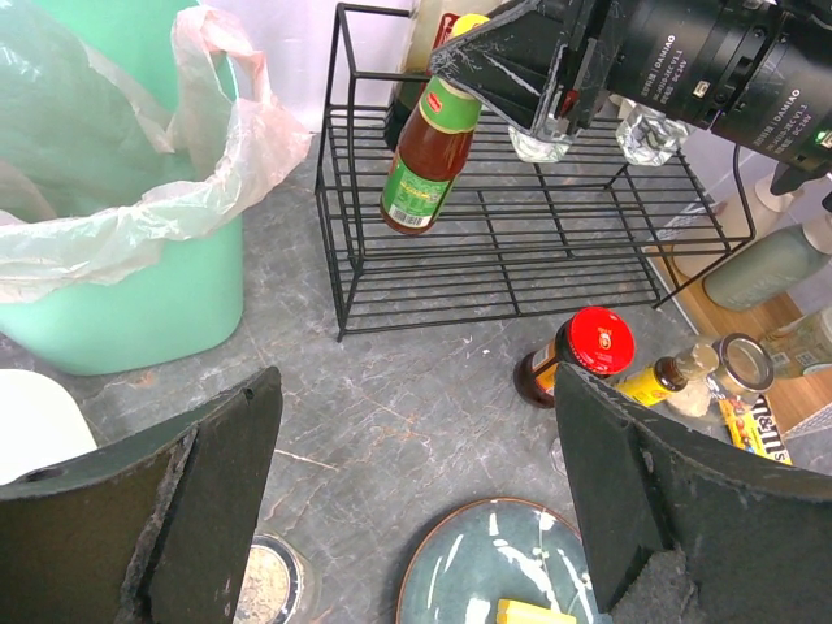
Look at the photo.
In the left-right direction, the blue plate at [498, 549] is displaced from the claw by 7 cm right.
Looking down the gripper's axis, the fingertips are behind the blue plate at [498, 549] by 6 cm.
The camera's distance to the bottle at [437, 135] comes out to 35 cm.
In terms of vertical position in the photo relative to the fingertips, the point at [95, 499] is further down.
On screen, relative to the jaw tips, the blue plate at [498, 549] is lower.
